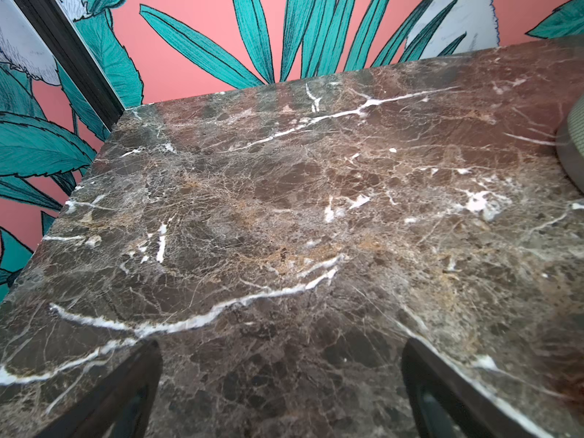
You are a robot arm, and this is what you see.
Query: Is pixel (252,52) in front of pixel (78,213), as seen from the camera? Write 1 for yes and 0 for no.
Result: 0
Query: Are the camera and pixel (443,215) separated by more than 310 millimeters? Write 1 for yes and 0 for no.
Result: 0
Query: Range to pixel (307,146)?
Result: approx. 268 millimeters
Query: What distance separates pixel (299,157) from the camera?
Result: approx. 259 millimeters
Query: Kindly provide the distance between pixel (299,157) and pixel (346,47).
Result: approx. 222 millimeters
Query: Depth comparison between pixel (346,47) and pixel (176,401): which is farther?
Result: pixel (346,47)
